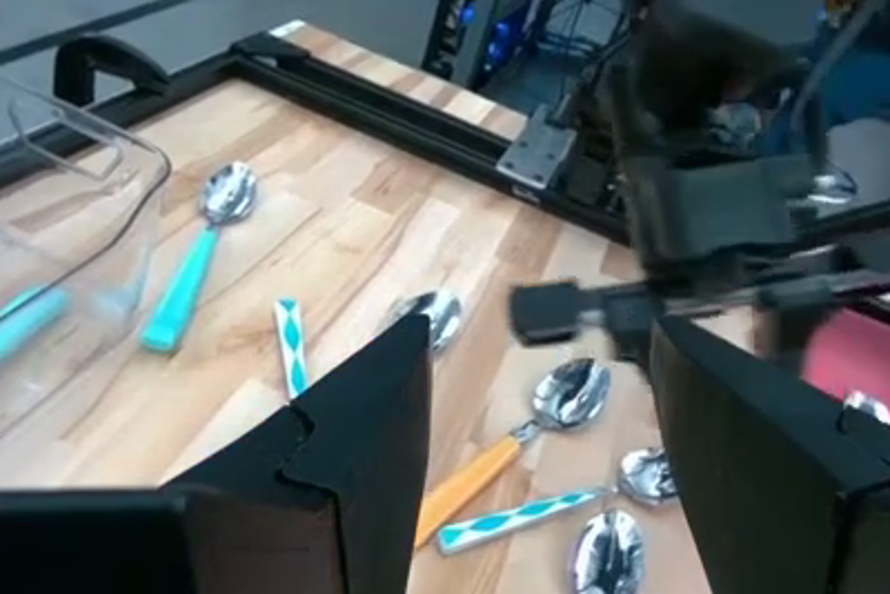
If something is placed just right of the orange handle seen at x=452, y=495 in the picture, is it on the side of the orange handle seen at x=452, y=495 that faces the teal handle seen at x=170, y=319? no
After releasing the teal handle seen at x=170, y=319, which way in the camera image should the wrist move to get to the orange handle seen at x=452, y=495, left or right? right
